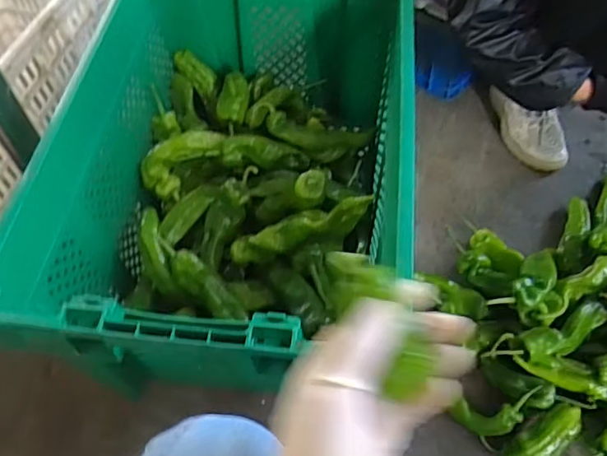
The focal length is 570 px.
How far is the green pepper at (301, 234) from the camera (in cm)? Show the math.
Opposite edges: (230, 253), (366, 211)
True span ~ 17.6 cm
Span in the image = sqrt((366 - 230)**2 + (253 - 211)**2) = 142 px
Distance from the camera = focal length * true span / span in the image = 570 * 17.6 / 142 = 70.6 cm
